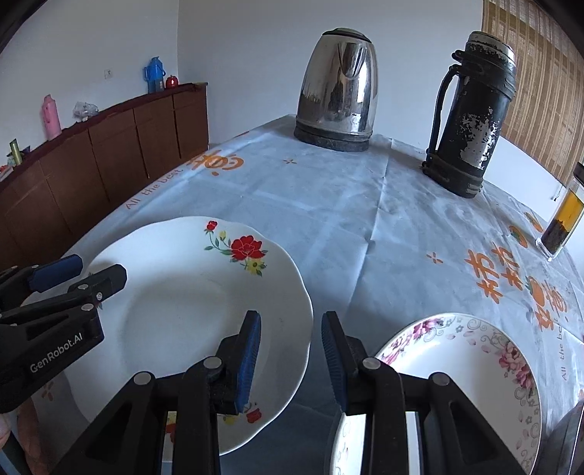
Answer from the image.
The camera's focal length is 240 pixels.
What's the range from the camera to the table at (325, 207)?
It's roughly 266 millimetres from the lens.
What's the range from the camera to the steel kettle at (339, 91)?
It's roughly 361 millimetres from the lens.
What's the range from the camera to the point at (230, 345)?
It's roughly 85 millimetres from the lens.
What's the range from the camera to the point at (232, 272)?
It's roughly 170 millimetres from the lens.
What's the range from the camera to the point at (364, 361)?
It's roughly 72 millimetres from the lens.
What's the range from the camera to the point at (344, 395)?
It's roughly 62 millimetres from the lens.
